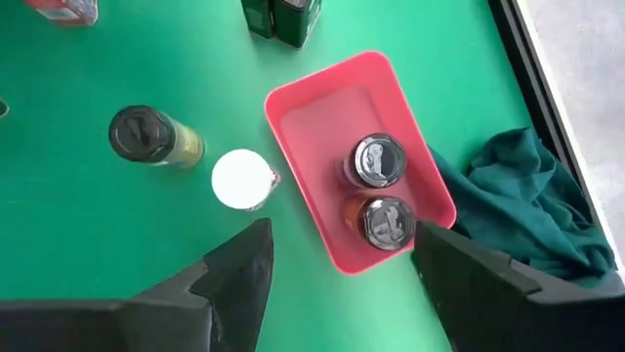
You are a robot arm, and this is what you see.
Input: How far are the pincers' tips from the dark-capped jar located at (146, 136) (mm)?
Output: 200 mm, roughly.
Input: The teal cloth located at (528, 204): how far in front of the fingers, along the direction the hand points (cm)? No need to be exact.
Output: About 17 cm along the axis.
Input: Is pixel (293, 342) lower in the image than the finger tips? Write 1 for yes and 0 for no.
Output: 1.
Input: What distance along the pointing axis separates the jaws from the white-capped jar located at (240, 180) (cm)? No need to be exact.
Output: About 13 cm.
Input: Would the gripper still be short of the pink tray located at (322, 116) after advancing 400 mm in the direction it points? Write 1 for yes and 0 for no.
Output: 0
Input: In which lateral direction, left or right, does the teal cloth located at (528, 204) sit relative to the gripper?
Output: Right for the teal cloth located at (528, 204).
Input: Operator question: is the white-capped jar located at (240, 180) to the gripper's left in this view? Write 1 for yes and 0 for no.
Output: 1
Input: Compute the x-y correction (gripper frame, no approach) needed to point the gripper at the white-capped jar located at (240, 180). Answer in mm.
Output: The gripper should go 69 mm left and 33 mm down.
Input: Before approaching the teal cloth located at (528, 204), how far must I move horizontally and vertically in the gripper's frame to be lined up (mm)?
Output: The in-plane displacement from the gripper axis to the teal cloth located at (528, 204) amounts to 186 mm right and 70 mm down.
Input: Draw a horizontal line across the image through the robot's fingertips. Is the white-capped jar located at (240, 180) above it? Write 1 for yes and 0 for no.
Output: 1.
